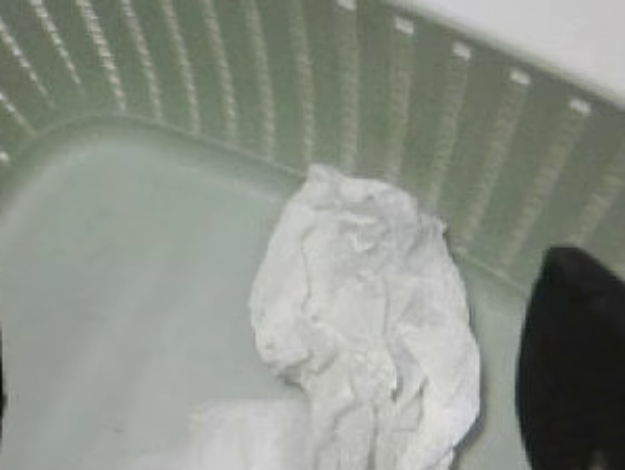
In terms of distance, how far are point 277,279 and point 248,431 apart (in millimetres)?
35

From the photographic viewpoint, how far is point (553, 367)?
0.111 metres

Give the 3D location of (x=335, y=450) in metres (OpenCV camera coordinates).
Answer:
(0.005, 0.047, 0.231)

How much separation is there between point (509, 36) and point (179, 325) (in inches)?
4.42

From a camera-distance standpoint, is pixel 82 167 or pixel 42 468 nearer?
pixel 42 468

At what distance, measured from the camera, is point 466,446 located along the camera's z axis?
0.234 meters

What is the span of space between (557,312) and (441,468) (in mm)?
129

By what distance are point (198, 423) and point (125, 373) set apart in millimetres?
22

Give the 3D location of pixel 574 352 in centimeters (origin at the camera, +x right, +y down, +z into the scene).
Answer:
(2.6, 1.2, 10.5)

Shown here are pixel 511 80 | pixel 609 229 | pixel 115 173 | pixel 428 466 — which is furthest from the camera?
pixel 115 173

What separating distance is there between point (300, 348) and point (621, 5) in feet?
0.398

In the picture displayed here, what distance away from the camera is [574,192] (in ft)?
0.646

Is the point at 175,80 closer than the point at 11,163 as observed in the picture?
Yes

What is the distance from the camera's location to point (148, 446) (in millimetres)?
239

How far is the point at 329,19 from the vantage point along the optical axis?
0.615 ft

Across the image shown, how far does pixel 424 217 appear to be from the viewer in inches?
9.32

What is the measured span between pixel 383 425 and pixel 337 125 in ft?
0.221

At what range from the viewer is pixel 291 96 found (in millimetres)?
220

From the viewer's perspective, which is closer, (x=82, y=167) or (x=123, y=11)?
(x=123, y=11)

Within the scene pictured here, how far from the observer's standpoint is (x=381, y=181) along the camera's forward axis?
23.7 centimetres

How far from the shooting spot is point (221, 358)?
0.243 metres

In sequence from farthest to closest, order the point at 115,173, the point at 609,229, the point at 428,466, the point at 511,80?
the point at 115,173
the point at 428,466
the point at 609,229
the point at 511,80

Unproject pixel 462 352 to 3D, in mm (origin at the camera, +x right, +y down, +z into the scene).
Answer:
(34, 26, 237)
